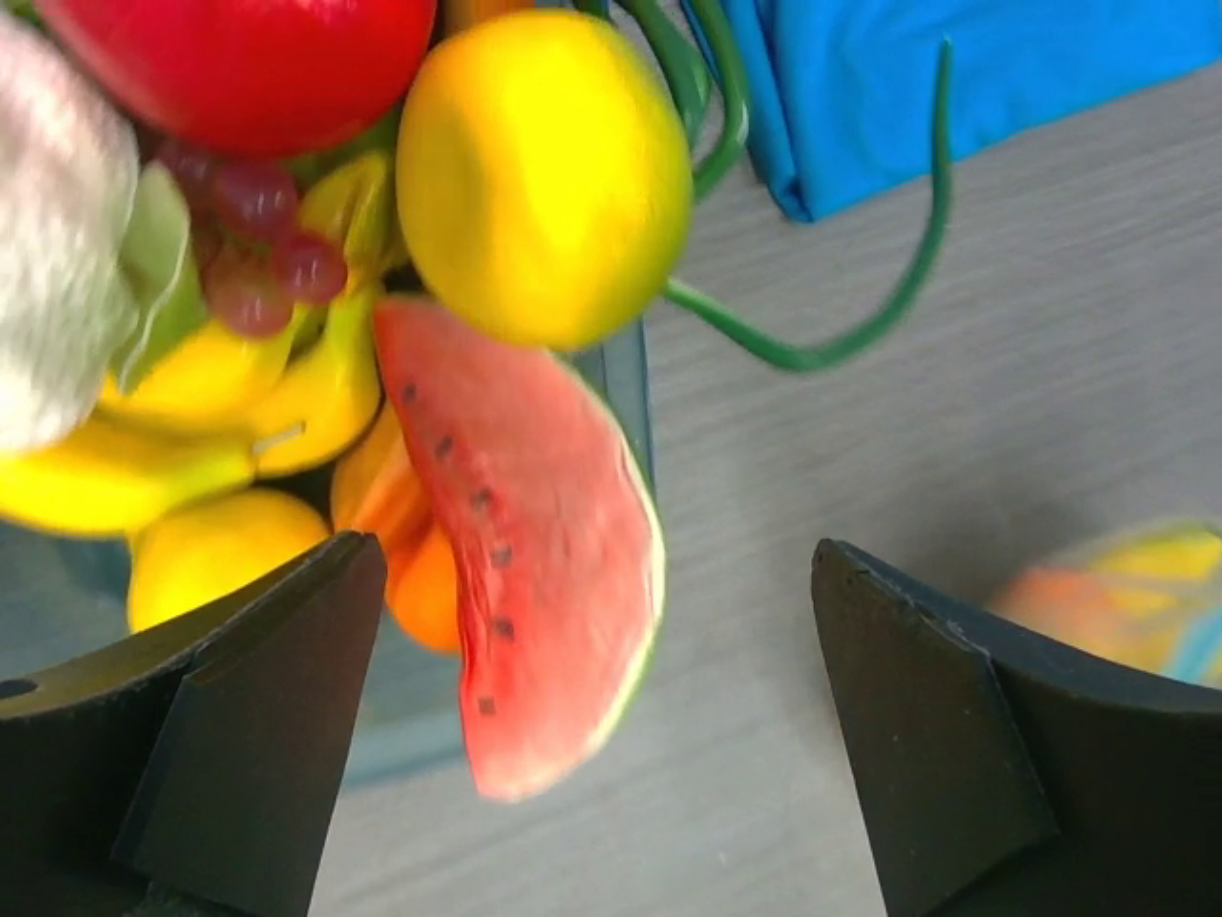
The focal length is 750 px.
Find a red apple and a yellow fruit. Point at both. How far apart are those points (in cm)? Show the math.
Red apple: at (243, 77), depth ≈ 14.3 cm
Yellow fruit: at (545, 172), depth ≈ 14.8 cm
Gap in the image plane ≈ 6.0 cm
Depth gap = 14.8 − 14.3 = 0.5 cm
Total distance = √(gap in the image plane² + depth gap²) = √(6.0² + 0.5²) = 6.0 cm
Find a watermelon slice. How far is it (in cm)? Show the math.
Position in the image: (524, 463)
Edge pixels: (454, 548), (651, 504)
Apparent size = √((651 − 454)² + (548 − 504)²) = 202 px
Actual size ≈ 5.8 cm
Distance = focal length × actual size ÷ apparent size = 750 × 5.8 ÷ 202 = 21.5 cm
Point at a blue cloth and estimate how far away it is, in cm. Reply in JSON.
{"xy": [837, 67], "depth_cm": 30.8}
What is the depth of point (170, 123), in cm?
15.3
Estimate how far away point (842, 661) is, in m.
0.13
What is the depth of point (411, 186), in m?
0.17
